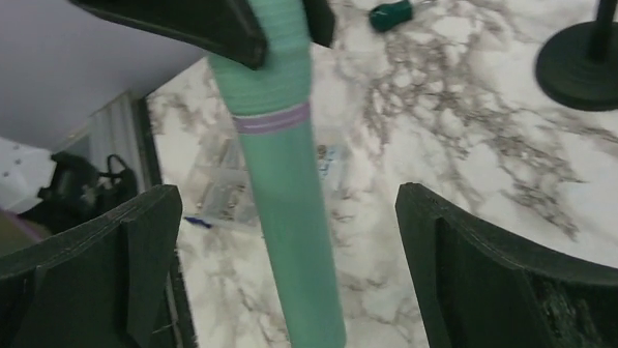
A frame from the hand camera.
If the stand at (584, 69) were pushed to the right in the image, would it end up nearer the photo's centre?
No
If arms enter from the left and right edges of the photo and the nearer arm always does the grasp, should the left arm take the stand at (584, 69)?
No
